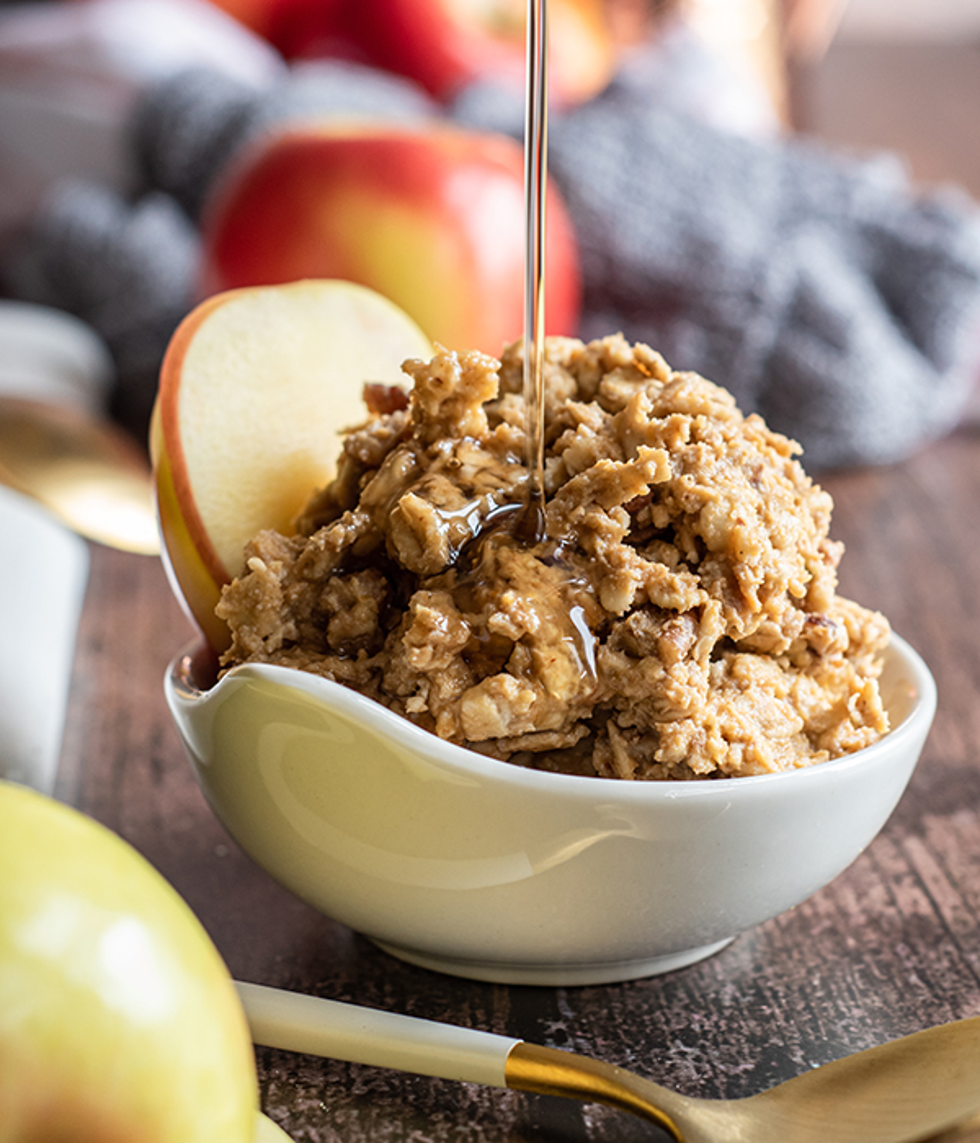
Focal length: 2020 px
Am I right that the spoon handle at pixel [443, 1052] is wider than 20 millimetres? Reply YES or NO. NO
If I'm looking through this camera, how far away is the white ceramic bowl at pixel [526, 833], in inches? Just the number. 12.4
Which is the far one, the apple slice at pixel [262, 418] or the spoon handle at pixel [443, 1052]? apple slice
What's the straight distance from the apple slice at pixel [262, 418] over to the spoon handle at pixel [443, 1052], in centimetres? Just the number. 12.8
